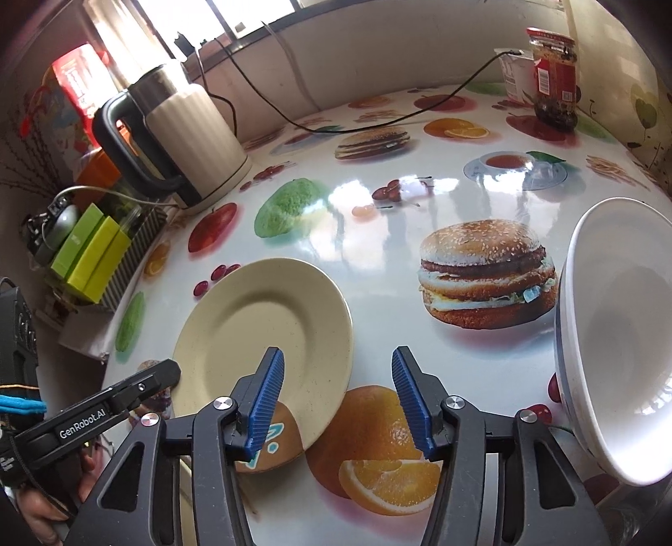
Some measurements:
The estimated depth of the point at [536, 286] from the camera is 5 in.
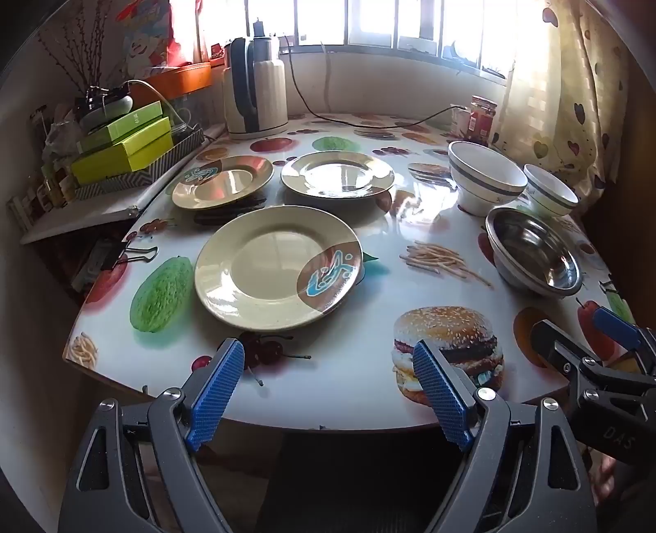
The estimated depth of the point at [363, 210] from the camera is 11 in.
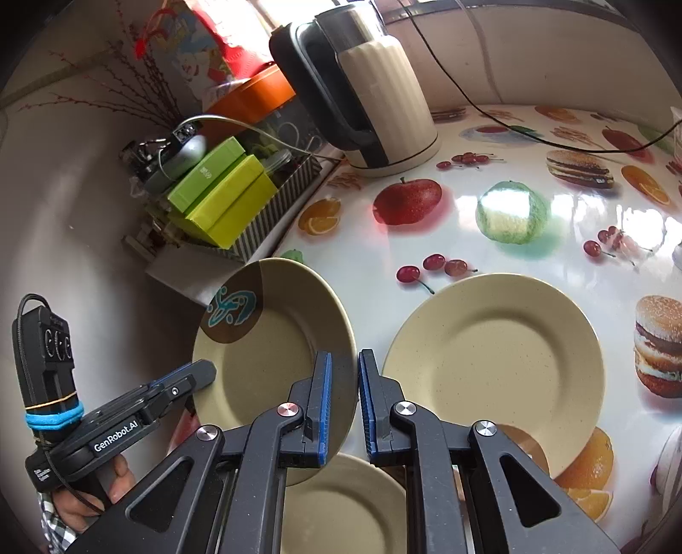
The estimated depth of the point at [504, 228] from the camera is 8 in.
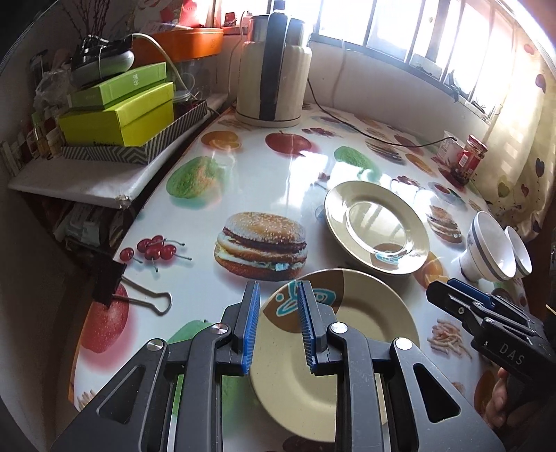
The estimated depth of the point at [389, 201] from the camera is 11 in.
